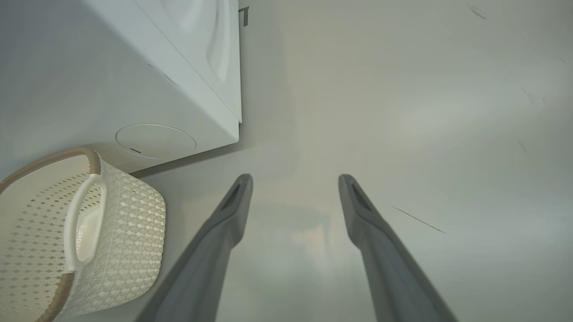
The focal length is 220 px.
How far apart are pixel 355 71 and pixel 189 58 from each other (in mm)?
265

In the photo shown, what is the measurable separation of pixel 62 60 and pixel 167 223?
268 millimetres

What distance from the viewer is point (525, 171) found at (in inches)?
9.63

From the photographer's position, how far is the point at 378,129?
0.32m

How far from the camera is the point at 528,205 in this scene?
232 mm

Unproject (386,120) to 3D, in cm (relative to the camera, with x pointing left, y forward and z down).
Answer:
(-14.9, 32.6, -8.7)

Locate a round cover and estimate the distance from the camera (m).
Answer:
(156, 141), 0.333 m

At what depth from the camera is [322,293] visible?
26.7 cm

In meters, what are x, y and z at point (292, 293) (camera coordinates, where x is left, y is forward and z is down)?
(-0.008, 0.277, 0.146)

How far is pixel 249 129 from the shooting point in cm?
40.7

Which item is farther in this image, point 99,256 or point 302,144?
point 302,144

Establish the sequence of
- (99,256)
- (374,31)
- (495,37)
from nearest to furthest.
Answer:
(99,256)
(495,37)
(374,31)

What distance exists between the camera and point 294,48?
45.0 centimetres

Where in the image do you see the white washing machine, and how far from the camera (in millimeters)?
(134, 80), 236 millimeters

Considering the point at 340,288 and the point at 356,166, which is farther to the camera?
the point at 356,166

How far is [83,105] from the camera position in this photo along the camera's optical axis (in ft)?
0.83

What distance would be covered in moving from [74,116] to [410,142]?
44.1 centimetres

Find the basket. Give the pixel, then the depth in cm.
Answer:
[121, 233], 29.3 cm

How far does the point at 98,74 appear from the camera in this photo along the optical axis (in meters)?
0.22

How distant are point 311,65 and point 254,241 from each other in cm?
33.6
